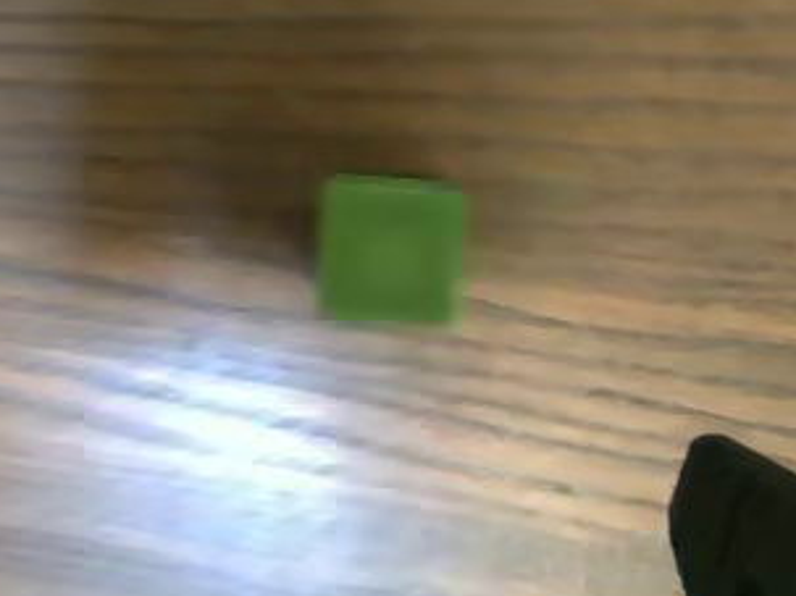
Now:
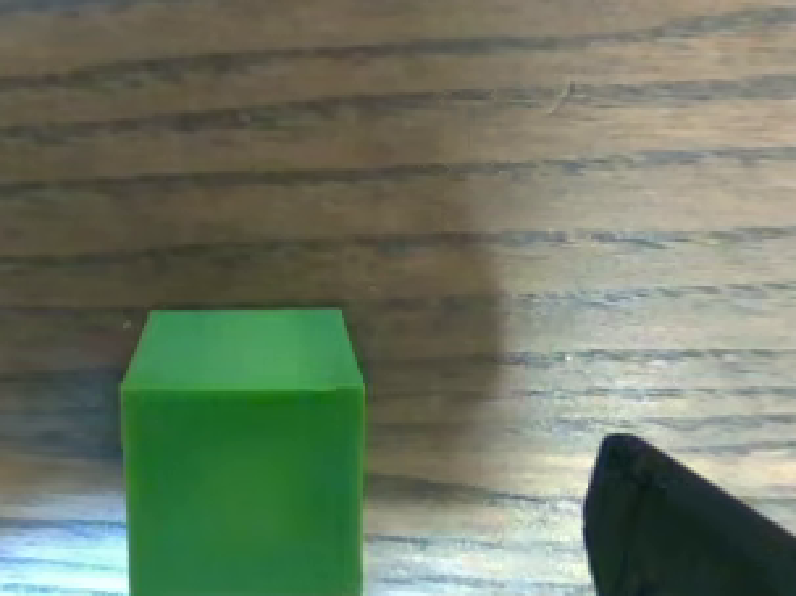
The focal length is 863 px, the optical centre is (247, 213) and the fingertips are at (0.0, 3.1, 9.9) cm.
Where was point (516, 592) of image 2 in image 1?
[548, 390]
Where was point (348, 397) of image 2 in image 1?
[453, 203]
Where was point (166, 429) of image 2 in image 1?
[351, 209]
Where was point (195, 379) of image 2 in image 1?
[367, 186]
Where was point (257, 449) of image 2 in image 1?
[400, 227]
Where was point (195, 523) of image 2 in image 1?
[361, 270]
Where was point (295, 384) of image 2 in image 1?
[426, 192]
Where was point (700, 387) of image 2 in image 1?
[674, 256]
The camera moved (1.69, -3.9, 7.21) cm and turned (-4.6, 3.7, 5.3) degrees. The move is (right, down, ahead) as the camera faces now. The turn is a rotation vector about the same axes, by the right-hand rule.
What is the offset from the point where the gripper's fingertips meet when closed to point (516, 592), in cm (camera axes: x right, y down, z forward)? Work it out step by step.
Match in image 1: (548, 390)
Lens distortion: small
Corrected for the turn = (548, 390) rotated by (4.6, -3.7, -5.3) degrees = (495, 291)
Parallax in y = 291 - 592 = -301 px
Pixels from centre = 291 - 213 = 78 px
Depth = (focal length · move down - pixels from centre · move ahead) / parallax = (863 · (-3.9) - 78 · 7.21) / (-301) = (-3365.7 - 562.38) / (-301) = -3928.08 / (-301) = 13.1 cm
Right of the camera = (x - centre x) · depth / focal length = (516 - 247) · 13.1 / 863 = 4.1 cm
Down from the camera = (y - centre y) · depth / focal length = (592 - 213) · 13.1 / 863 = 5.8 cm
From the fingertips = (right, down, depth) - fingertips = (4.1, 5.8, 13.1) - (0.0, 3.1, 9.9) = (4.1, 2.7, 3.2) cm
Between the fingers? no
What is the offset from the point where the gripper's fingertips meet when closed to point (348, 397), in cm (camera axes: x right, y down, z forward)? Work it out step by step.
Match in image 1: (453, 203)
Lens distortion: small
Corrected for the turn = (453, 203) rotated by (4.6, -3.7, -5.3) degrees = (391, 118)
Parallax in y = 118 - 397 = -279 px
Pixels from centre = 118 - 213 = -95 px
Depth = (focal length · move down - pixels from centre · move ahead) / parallax = (863 · (-3.9) - (-95) · 7.21) / (-279) = (-3365.7 - (-684.95)) / (-279) = -2680.75 / (-279) = 9.6 cm
Right of the camera = (x - centre x) · depth / focal length = (348 - 247) · 9.6 / 863 = 1.1 cm
Down from the camera = (y - centre y) · depth / focal length = (397 - 213) · 9.6 / 863 = 2.0 cm
From the fingertips = (right, down, depth) - fingertips = (1.1, 2.0, 9.6) - (0.0, 3.1, 9.9) = (1.1, -1.1, -0.3) cm
Between the fingers? maybe
